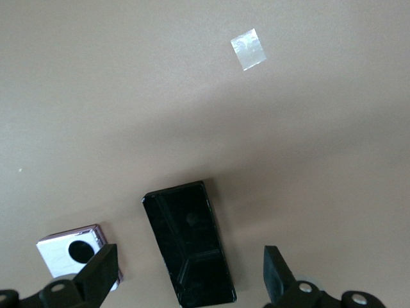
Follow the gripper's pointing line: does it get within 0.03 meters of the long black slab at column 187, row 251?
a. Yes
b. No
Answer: b. No
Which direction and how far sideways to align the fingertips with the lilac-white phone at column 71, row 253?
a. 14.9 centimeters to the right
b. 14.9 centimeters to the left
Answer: b. 14.9 centimeters to the left
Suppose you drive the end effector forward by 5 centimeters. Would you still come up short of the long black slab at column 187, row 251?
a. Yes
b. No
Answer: a. Yes
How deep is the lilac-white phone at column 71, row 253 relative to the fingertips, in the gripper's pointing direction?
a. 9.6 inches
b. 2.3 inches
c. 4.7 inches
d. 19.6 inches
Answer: c. 4.7 inches
